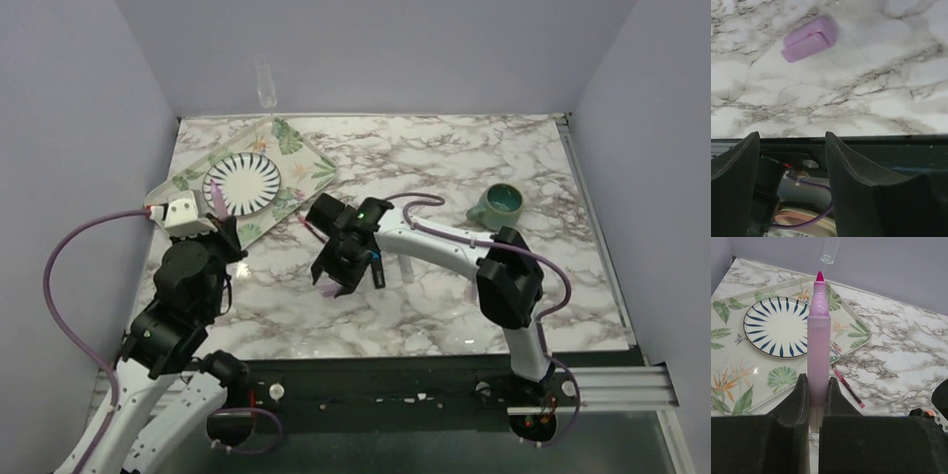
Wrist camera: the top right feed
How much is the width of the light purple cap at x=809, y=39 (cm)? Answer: 2.5 cm.
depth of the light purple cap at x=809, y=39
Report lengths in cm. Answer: 16.0 cm.
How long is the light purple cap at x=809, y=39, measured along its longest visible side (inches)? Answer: 2.0 in.
